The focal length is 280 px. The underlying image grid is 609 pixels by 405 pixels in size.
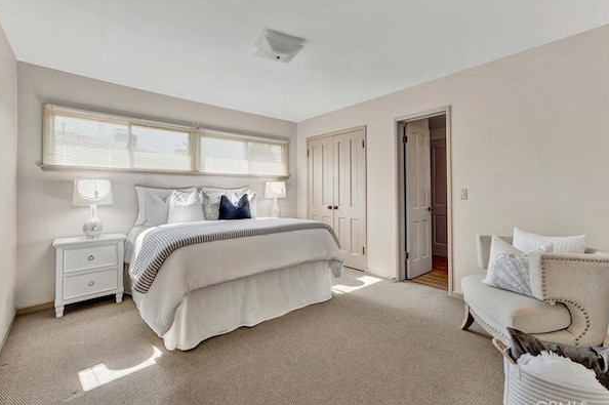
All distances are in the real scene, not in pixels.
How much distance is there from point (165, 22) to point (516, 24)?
8.75ft

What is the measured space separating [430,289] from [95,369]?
3.21 metres

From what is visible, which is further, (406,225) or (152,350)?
(406,225)

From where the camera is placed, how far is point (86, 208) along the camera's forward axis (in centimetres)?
309

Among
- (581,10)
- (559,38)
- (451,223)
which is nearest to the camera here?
(581,10)

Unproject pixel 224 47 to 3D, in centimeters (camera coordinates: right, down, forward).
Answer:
(-71, -137, 246)

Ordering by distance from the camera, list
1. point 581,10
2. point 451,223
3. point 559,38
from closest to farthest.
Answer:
1. point 581,10
2. point 559,38
3. point 451,223

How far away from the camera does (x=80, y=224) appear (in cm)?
304

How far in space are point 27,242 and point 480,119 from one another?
15.3ft

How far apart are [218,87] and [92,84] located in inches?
53.1

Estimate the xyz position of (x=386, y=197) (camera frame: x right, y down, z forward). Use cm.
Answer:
(109, -7, 374)

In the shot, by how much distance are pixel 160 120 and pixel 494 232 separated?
4.04 metres

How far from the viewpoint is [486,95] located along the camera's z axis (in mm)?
2786

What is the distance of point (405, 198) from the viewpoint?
370 centimetres

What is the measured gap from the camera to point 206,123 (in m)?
4.01

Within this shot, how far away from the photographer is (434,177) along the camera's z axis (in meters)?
5.20

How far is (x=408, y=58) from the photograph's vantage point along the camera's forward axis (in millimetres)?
2688

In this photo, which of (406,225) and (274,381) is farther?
(406,225)

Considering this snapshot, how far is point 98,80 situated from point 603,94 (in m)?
4.77

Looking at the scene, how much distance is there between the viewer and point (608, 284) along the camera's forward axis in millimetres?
1639

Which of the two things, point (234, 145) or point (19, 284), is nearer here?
point (19, 284)

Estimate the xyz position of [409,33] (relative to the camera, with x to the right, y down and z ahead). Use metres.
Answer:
(0.85, -1.37, 2.24)

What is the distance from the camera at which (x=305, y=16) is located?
2021mm
